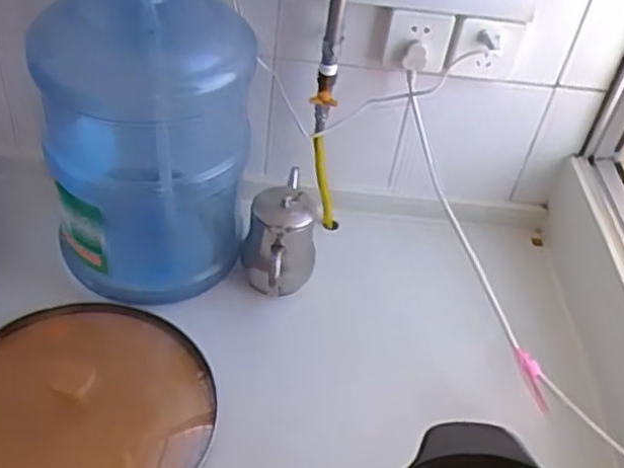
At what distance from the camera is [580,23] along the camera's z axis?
3.144 ft

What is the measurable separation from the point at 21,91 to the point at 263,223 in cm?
42.4

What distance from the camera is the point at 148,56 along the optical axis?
28.76 inches

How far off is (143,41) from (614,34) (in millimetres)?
638

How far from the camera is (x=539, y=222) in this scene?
1.126 m

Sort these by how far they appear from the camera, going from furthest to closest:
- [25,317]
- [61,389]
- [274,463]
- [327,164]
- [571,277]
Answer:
[571,277], [327,164], [25,317], [274,463], [61,389]

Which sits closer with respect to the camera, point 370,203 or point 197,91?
point 197,91

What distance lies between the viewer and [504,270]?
45.97 inches

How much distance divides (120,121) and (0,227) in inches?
22.27

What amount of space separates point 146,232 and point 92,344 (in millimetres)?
163

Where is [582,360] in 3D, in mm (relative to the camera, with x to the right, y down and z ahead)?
(453, 211, 1179)

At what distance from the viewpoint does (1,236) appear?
3.852 ft

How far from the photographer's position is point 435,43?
3.024ft

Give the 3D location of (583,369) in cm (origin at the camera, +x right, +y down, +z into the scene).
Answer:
(45.6, 22.7, 118.2)

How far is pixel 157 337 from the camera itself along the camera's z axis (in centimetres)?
88.5

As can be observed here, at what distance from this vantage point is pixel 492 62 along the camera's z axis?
3.103ft

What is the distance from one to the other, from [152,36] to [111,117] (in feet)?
0.309

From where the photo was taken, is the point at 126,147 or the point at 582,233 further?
the point at 582,233

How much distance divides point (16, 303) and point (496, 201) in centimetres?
73.1

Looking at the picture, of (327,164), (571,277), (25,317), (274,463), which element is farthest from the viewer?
(571,277)

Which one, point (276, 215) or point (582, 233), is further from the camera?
point (582, 233)

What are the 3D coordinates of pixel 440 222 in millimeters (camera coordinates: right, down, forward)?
(199, -18, 1087)

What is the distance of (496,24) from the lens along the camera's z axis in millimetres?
912
